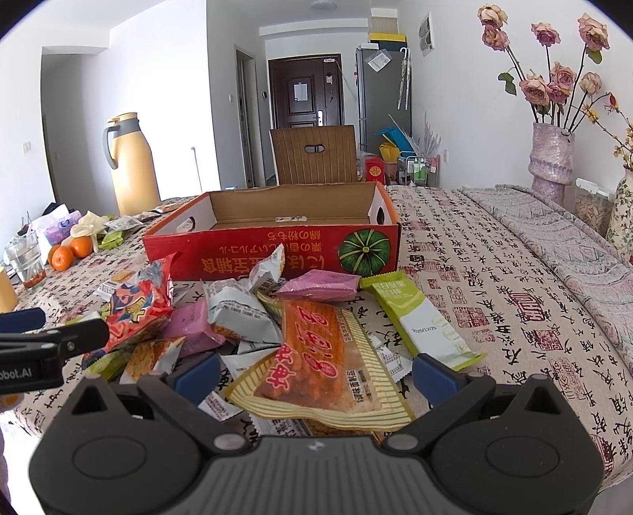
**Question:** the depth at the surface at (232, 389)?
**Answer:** Roughly 14.0 centimeters from the viewpoint.

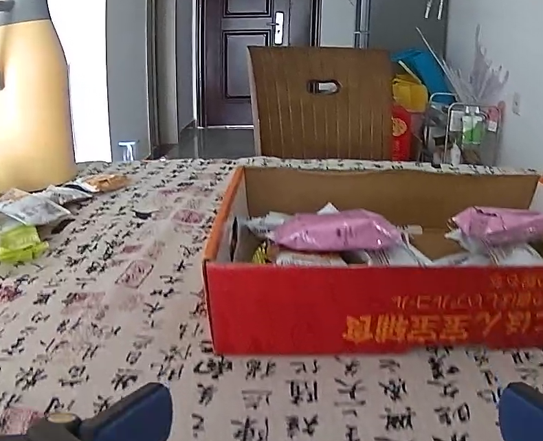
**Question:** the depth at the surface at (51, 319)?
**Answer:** Roughly 38.1 centimeters from the viewpoint.

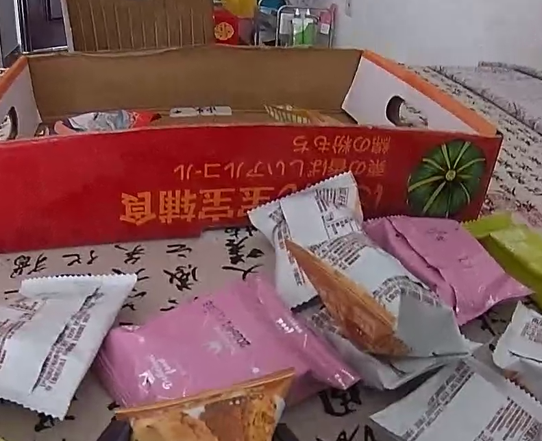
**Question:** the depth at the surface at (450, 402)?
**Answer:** Roughly 18.9 centimeters from the viewpoint.

